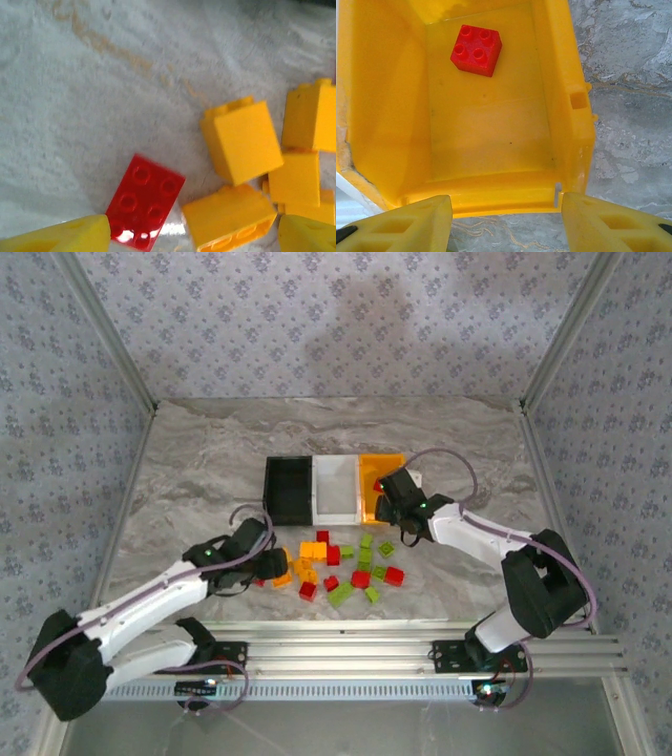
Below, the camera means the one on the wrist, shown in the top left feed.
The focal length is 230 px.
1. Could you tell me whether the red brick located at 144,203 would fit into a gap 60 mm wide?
Yes
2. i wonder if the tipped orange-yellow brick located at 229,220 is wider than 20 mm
Yes
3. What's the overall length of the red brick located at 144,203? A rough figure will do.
47 mm
